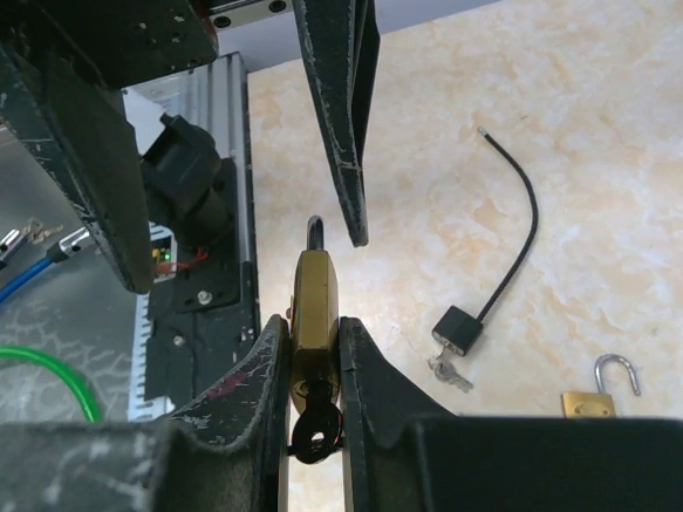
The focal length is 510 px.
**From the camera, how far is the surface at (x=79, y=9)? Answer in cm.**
14.6 cm.

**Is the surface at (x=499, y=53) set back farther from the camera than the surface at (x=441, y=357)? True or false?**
True.

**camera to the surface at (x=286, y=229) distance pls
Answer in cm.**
55.3 cm.

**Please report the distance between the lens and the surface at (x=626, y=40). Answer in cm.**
58.5 cm.

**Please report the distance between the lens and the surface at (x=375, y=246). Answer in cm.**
51.7 cm.

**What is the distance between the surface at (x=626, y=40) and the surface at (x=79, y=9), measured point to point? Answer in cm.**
62.4 cm.

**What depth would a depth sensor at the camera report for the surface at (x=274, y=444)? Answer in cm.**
7.8 cm.

